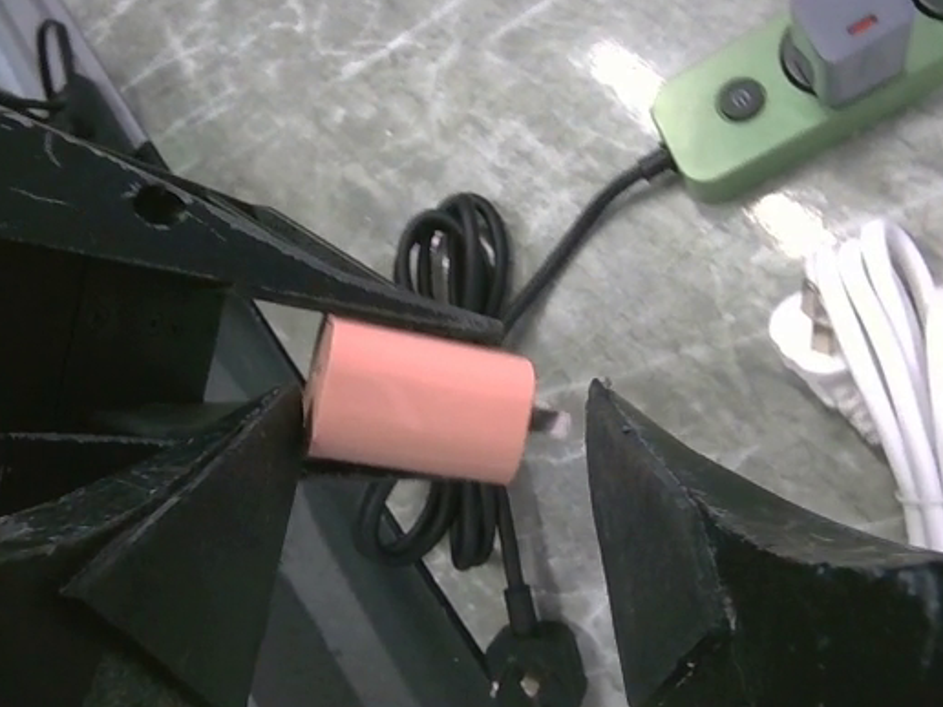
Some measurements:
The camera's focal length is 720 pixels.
With only the camera's flash as light, would the adapter at pixel (417, 400) receive more flash light than the black plug at pixel (534, 684)? Yes
To stretch a string straight from the camera to one object, which needs the shorter string, the adapter at pixel (417, 400) or the black plug at pixel (534, 684)? The adapter
